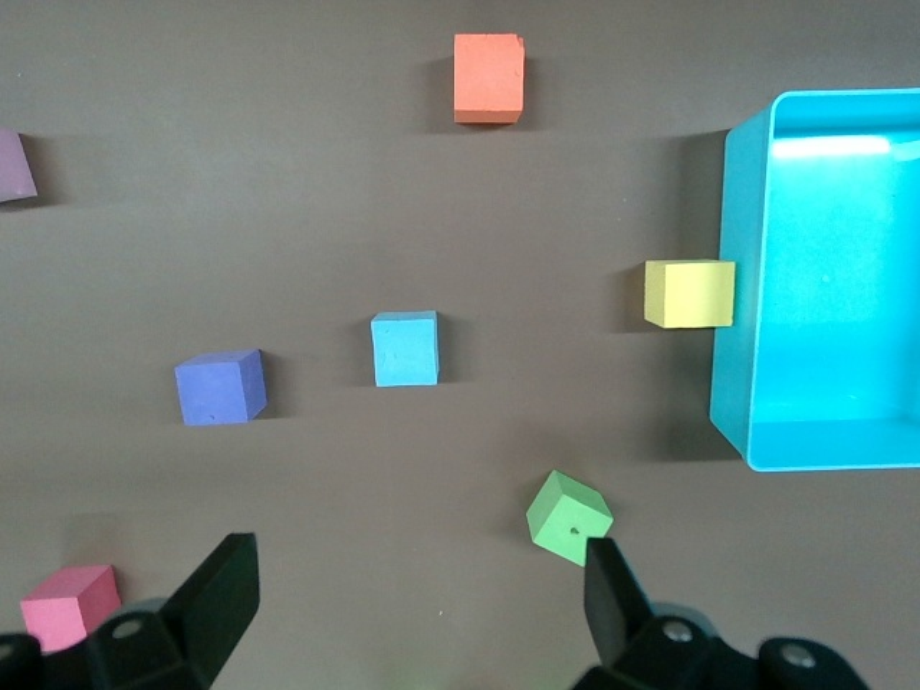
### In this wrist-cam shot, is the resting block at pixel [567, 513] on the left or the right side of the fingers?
The resting block at pixel [567, 513]? right.

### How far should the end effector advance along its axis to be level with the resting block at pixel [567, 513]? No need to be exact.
37 cm forward.

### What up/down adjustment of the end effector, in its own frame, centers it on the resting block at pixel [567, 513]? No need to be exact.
Go 15 cm down.

